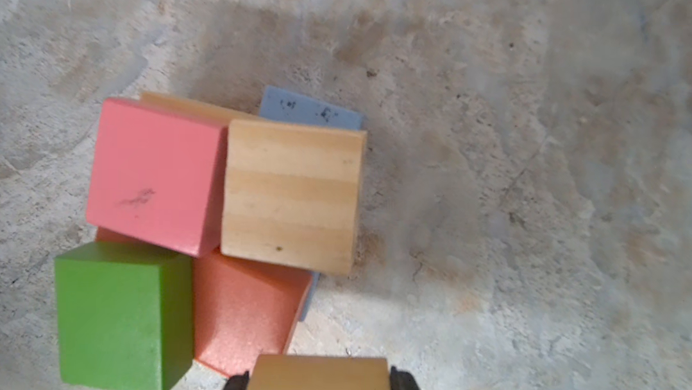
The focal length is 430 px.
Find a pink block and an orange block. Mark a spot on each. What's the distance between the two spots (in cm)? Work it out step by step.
Pink block: at (154, 184), depth ≈ 10.0 cm
Orange block: at (247, 324), depth ≈ 11.3 cm
Offset across the image ≈ 4.0 cm
Depth offset = 11.3 - 10.0 = 1.3 cm
Total distance = √(offset across the image² + depth offset²) = √(4.0² + 1.3²) = 4.2 cm
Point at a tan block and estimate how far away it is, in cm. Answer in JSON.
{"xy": [290, 197], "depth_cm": 9.5}
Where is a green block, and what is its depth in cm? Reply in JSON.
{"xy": [120, 317], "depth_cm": 10.4}
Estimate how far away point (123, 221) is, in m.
0.10
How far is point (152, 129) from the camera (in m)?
0.10
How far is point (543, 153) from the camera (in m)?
0.13
